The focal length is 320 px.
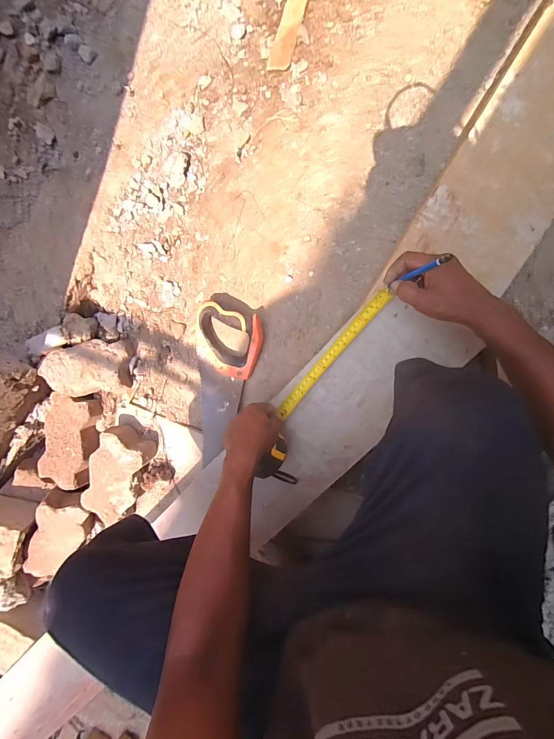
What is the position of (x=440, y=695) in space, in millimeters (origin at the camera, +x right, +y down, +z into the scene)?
(110, 218, 217)

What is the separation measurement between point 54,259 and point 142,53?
1.400 ft

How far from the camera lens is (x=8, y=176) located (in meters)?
0.660

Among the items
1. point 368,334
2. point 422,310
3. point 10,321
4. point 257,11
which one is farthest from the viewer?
point 10,321

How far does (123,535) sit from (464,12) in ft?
3.194

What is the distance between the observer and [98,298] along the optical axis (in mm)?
708

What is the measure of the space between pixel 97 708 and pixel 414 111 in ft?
4.541

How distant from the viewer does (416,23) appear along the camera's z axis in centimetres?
53.9

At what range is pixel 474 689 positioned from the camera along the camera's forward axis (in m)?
0.209

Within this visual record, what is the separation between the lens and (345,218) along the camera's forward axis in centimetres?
59.3

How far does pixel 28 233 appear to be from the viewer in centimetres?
66.8

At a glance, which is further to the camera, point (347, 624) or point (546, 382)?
point (546, 382)

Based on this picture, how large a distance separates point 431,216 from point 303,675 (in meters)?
0.591

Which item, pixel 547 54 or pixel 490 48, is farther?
pixel 490 48

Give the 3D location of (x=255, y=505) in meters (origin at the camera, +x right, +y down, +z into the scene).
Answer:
(-0.038, 0.246, 0.586)

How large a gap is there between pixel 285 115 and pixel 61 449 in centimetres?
81.9

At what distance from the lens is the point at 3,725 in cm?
74.4

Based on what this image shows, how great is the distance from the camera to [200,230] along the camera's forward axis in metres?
0.645

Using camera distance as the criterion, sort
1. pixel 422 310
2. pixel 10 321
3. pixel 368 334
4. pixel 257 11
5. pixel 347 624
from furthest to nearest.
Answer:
pixel 10 321, pixel 257 11, pixel 368 334, pixel 422 310, pixel 347 624

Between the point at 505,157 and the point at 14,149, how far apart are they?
2.952 ft

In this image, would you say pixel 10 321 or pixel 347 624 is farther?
pixel 10 321

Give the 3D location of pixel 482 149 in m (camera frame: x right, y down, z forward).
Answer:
(0.311, -0.333, 0.490)

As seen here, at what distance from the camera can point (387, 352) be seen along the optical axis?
523 millimetres
